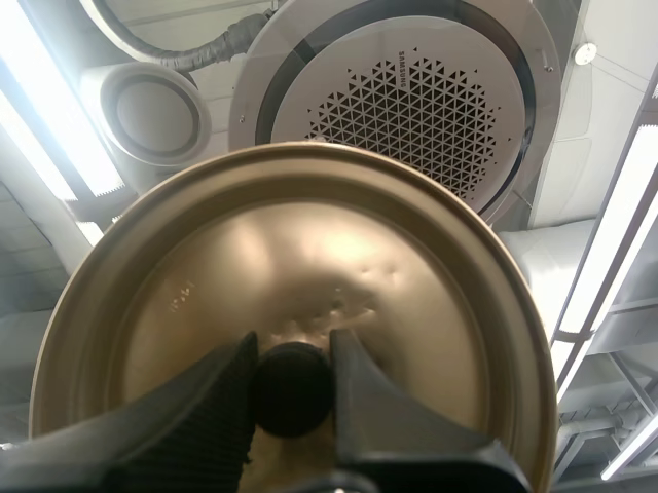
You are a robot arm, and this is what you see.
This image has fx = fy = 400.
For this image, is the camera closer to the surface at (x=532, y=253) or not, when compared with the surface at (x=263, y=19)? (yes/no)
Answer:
no
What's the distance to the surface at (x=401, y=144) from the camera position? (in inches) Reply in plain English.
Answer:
The surface at (x=401, y=144) has a depth from the camera of 44.0 inches.
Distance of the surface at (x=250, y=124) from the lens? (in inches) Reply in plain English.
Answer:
The camera sees the surface at (x=250, y=124) at a depth of 42.5 inches.
